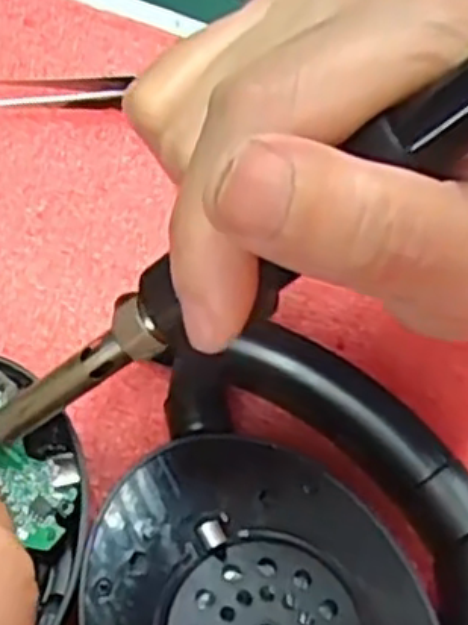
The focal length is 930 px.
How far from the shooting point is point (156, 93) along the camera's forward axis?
0.178 meters

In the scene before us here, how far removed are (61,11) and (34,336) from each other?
117 millimetres

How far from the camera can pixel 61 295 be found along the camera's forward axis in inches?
10.12

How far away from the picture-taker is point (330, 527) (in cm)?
21.2

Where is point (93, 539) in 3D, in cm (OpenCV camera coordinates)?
(-3.1, 5.0, 20.3)

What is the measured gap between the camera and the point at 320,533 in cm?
21.2

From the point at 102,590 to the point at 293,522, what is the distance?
45 mm

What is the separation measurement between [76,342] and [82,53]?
10.1 cm

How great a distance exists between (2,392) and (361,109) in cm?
11.9

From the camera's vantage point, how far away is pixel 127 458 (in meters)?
0.239

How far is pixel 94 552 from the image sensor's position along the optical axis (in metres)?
0.202

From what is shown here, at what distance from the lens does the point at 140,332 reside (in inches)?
7.19

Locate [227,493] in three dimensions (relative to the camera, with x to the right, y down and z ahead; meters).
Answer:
(-0.002, 0.041, 0.212)

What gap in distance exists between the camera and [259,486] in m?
0.214

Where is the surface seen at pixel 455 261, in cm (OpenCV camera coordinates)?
(3.5, -0.8, 15.3)

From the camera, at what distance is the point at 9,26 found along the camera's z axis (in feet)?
0.970
